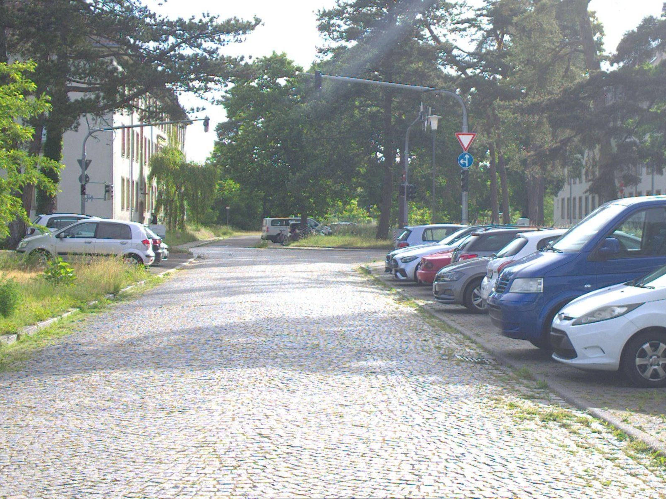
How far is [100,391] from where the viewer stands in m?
13.0

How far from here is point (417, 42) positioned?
79.3m

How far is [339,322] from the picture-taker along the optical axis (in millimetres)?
21588

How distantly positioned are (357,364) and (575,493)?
7.42 metres

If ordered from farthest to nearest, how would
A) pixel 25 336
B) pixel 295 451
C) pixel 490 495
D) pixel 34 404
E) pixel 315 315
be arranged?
pixel 315 315 → pixel 25 336 → pixel 34 404 → pixel 295 451 → pixel 490 495

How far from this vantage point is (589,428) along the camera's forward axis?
37.5 ft

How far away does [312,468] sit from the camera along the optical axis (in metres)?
8.74

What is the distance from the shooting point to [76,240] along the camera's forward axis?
3910cm

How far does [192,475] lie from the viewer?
28.1 ft

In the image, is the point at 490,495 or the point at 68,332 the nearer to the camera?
the point at 490,495

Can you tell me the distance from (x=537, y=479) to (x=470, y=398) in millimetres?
4345

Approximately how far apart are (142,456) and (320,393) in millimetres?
3909

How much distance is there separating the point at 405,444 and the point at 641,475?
63.4 inches

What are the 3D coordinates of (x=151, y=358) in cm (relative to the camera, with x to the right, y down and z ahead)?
(-203, 121, 1596)

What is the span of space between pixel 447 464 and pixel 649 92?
32.9m

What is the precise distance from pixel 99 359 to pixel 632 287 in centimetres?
598

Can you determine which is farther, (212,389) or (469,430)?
(212,389)

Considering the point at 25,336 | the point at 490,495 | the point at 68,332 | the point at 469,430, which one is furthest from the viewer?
the point at 68,332

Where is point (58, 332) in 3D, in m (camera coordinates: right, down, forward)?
(-3.86, 1.15, 20.16)

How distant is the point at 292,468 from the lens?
8722 mm

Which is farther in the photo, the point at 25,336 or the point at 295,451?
the point at 25,336

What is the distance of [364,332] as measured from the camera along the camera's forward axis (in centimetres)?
1960

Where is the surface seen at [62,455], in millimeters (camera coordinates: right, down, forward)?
(-1756, 1325, 9283)
